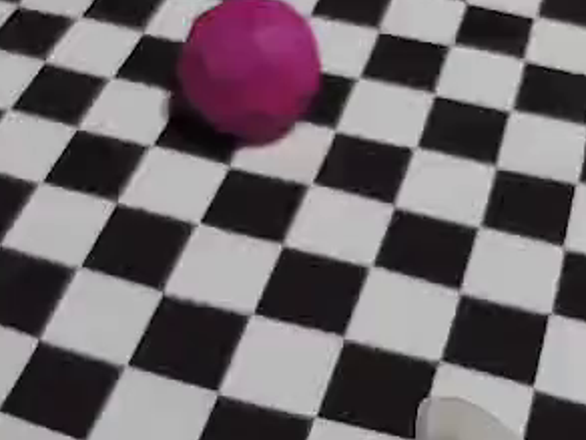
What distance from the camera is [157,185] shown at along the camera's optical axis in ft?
0.838

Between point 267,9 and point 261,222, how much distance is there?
49mm

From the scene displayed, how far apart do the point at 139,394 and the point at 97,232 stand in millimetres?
45

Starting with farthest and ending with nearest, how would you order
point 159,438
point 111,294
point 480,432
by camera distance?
1. point 111,294
2. point 159,438
3. point 480,432

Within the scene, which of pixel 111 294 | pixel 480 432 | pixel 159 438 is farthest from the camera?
pixel 111 294

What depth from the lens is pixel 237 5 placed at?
0.253m

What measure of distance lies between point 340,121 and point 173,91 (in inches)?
1.70

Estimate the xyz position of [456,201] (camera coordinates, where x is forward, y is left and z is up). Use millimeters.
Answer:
(253, -38, 4)

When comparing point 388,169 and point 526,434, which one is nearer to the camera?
point 526,434

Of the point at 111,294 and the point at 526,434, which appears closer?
the point at 526,434

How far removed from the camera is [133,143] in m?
0.265

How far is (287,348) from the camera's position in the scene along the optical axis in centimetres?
22.4

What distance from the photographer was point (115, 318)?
0.229 metres

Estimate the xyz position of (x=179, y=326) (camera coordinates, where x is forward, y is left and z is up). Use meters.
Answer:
(0.228, 0.024, -0.022)

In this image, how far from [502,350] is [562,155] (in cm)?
6.2

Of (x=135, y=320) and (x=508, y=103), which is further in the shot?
(x=508, y=103)

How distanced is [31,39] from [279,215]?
0.312 feet

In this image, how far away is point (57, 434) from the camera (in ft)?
0.689

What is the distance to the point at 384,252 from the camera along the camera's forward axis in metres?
0.243

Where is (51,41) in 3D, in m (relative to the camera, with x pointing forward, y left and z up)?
(0.292, 0.066, 0.049)

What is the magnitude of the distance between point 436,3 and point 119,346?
139 mm

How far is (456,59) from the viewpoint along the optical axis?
28.6 cm

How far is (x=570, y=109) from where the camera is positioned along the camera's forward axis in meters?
0.273
